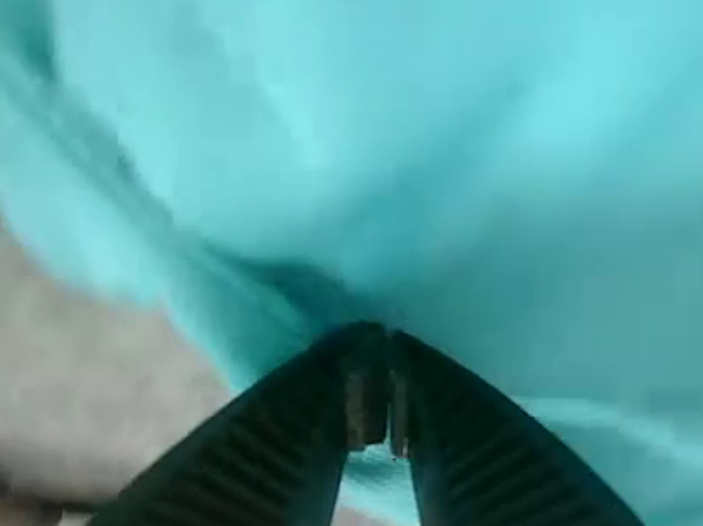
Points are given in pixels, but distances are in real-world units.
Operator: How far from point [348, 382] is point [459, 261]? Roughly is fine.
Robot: approx. 0.03 m
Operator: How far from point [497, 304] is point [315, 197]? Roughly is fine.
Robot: approx. 0.04 m
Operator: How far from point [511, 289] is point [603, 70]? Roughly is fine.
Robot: approx. 0.05 m
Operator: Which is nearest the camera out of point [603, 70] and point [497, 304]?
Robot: point [603, 70]
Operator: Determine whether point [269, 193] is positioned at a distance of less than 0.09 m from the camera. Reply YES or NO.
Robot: NO
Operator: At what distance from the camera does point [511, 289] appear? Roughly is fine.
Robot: approx. 0.14 m
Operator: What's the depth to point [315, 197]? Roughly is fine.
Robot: approx. 0.13 m
